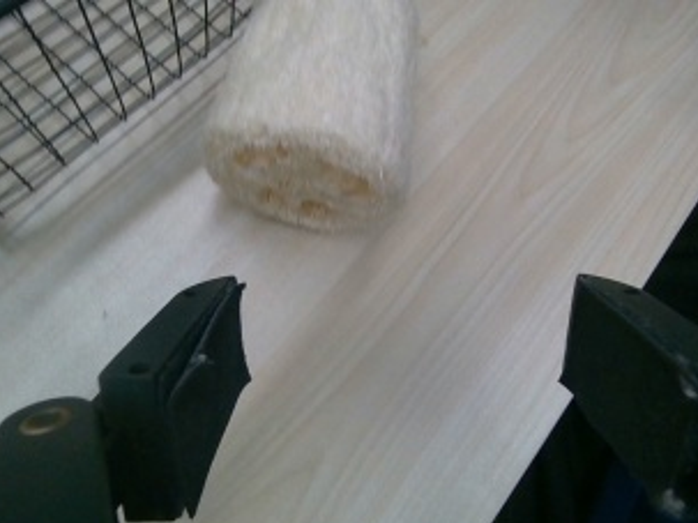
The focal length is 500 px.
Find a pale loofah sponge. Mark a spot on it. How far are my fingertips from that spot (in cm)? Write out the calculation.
Where the fingertips would meet: pixel (400, 309), depth ≈ 11.4 cm
Pale loofah sponge: pixel (312, 109), depth ≈ 13.8 cm
Ahead = object depth − fingertip depth = 13.8 − 11.4 = 2.4 cm
Right of the fingertips ≈ -2.2 cm
Down from the fingertips ≈ -5.4 cm
Straight-line distance = √(ahead² + right² + down²) = √(2.4² + (-2.2)² + (-5.4)²) = 6.3 cm
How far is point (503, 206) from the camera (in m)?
0.22
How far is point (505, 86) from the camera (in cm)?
23.0
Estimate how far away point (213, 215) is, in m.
0.19
